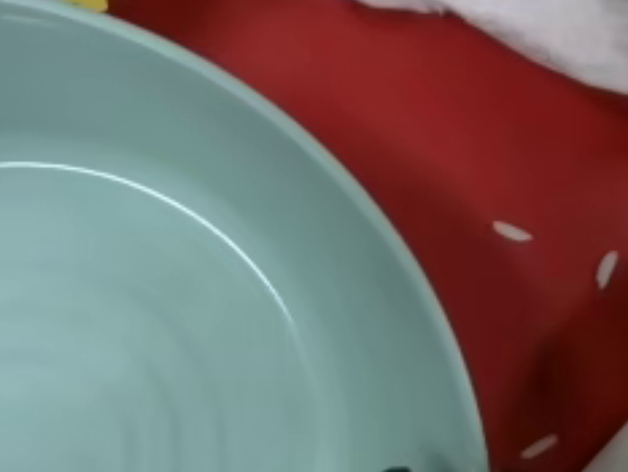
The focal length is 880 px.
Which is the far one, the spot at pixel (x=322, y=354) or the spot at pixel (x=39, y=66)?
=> spot at pixel (x=322, y=354)
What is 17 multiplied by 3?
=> 17 multiplied by 3 is 51.
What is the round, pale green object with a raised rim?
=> A bowl or deep plate
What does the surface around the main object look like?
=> It is a red surface with small white oval marks on it.
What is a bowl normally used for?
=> Holding or serving food
